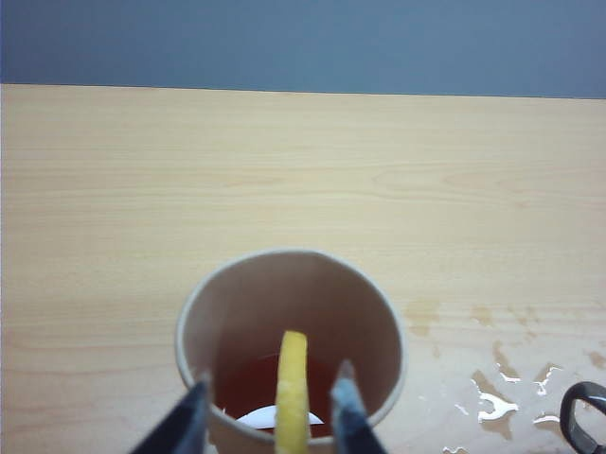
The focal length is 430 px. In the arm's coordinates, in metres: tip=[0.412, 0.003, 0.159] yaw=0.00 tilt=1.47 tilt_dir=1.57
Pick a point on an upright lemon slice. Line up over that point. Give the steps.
Upright lemon slice: pixel (292, 392)
Going straight down, the gripper lands at: (269, 400)
Error right in the picture ≈ 0.005 m
Error up in the picture ≈ 0.001 m
Picture right, in the arm's axes = (cos(yaw), sin(yaw)) = (cos(0.00), sin(0.00)) = (1.000, 0.000)
Picture up, in the arm's axes = (-sin(yaw), cos(yaw)) = (0.000, 1.000)
Move = error right * picture right + error up * picture up = 0.005 * (1.000, 0.000) + 0.001 * (0.000, 1.000) = (0.005, 0.001) m
Goal = tip + move = (0.412, 0.003) + (0.005, 0.001) = (0.417, 0.004) m
Length of the move = sqrt(0.005^2 + 0.001^2) = 0.005 m
Lined up to begin with (within 0.02 m)? 0.005 < 0.02, so yes
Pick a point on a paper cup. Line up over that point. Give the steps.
Paper cup: pixel (289, 285)
Going straight down, the gripper lands at: (269, 400)
Error right in the picture ≈ 0.000 m
Error up in the picture ≈ 0.073 m
Picture right, in the arm's axes = (cos(yaw), sin(yaw)) = (cos(0.00), sin(0.00)) = (1.000, 0.000)
Picture up, in the arm's axes = (-sin(yaw), cos(yaw)) = (0.000, 1.000)
Move = error right * picture right + error up * picture up = 0.000 * (1.000, 0.000) + 0.073 * (0.000, 1.000) = (0.000, 0.073) m
Goal = tip + move = (0.412, 0.003) + (0.000, 0.073) = (0.412, 0.076) m
Length of the move = sqrt(0.000^2 + 0.073^2) = 0.073 m
Lined up to begin with (within 0.02 m)? 0.073 >= 0.02, so no
